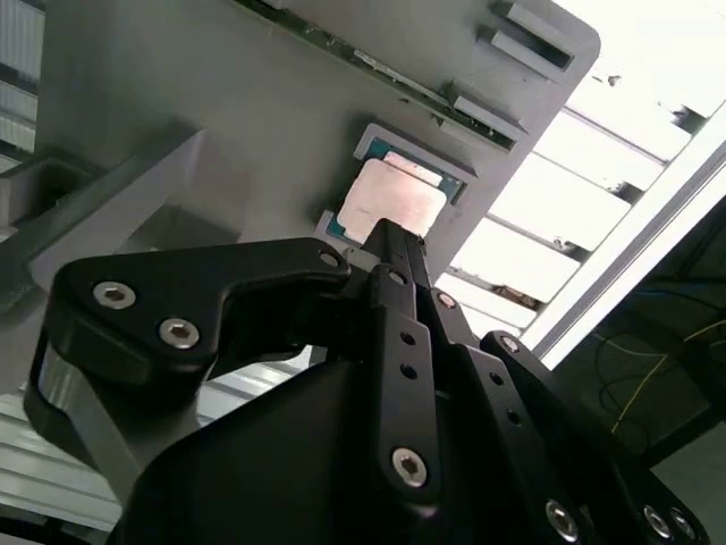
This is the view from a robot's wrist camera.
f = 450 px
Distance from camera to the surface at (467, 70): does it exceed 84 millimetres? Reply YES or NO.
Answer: YES
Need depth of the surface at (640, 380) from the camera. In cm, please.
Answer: Approximately 138.1 centimetres
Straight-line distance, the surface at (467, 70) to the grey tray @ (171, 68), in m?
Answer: Approximately 0.131 metres
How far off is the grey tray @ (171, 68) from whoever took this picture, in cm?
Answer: Approximately 19.9 centimetres
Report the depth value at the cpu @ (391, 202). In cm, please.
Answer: Approximately 21.3 centimetres
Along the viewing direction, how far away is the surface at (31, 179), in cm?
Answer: Approximately 20.5 centimetres
